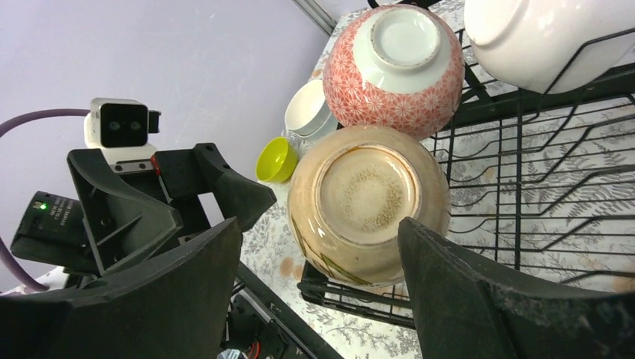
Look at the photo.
Which is the closer one to the gripper tips, the wider pale bowl located at (369, 182) or the white bowl located at (528, 34)?
=> wider pale bowl
Gripper pointing at the pink-patterned bowl located at (393, 70) with under 30 millimetres of offset from its axis?
=> no
The pink-patterned bowl located at (393, 70): still ahead of the fingertips after they advance 52 millimetres in the direction they face?
=> yes
